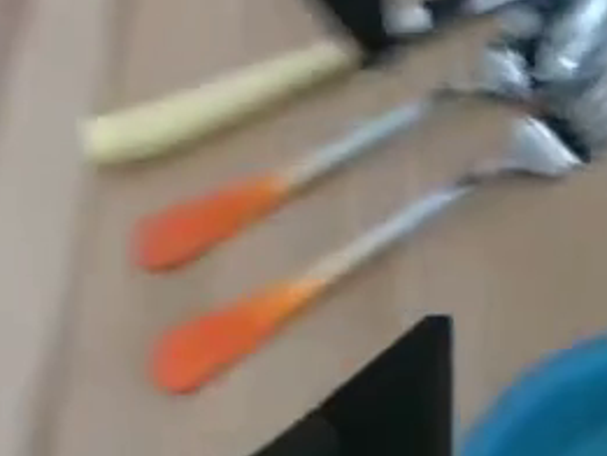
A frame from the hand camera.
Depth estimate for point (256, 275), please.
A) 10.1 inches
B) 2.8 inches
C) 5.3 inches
A) 10.1 inches
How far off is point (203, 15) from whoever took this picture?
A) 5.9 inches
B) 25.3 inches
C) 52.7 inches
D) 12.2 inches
D) 12.2 inches
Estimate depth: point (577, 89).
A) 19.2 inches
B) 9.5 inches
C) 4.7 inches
B) 9.5 inches
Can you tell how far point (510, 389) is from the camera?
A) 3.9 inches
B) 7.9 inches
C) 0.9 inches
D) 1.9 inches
B) 7.9 inches
